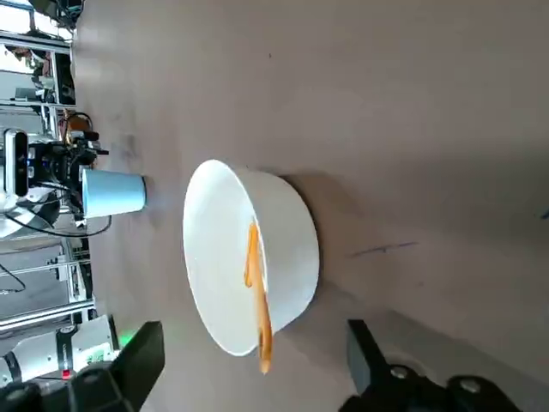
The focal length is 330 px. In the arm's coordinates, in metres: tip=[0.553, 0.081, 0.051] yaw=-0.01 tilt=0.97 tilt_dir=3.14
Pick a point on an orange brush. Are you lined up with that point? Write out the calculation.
Orange brush: at (260, 300)
Going straight down, the gripper lands at: (338, 298)
Error right in the image: about 0.003 m
Error up in the image: about 0.012 m
Image right, in the arm's axes = (cos(yaw), sin(yaw)) = (cos(-0.01), sin(-0.01)) = (1.000, -0.010)
Image up, in the arm's axes = (-sin(yaw), cos(yaw)) = (0.010, 1.000)
Move = error right * image right + error up * image up = 0.003 * (1.000, -0.010) + 0.012 * (0.010, 1.000) = (0.003, 0.012) m
Target = tip + move = (0.553, 0.081) + (0.003, 0.012) = (0.556, 0.093) m
Length of the move = sqrt(0.003^2 + 0.012^2) = 0.012 m
Lined up (within 0.02 m)? 0.012 < 0.02, so yes
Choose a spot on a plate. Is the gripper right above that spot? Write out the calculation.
Plate: at (297, 248)
Going straight down, the gripper lands at: (338, 298)
Error right in the image: about -0.007 m
Error up in the image: about 0.030 m
Image right, in the arm's axes = (cos(yaw), sin(yaw)) = (cos(-0.01), sin(-0.01)) = (1.000, -0.010)
Image up, in the arm's axes = (-sin(yaw), cos(yaw)) = (0.010, 1.000)
Move = error right * image right + error up * image up = -0.007 * (1.000, -0.010) + 0.030 * (0.010, 1.000) = (-0.007, 0.030) m
Target = tip + move = (0.553, 0.081) + (-0.007, 0.030) = (0.546, 0.111) m
Length of the move = sqrt((-0.007)^2 + 0.030^2) = 0.031 m
Lined up (within 0.02 m)? 0.031 >= 0.02, so no
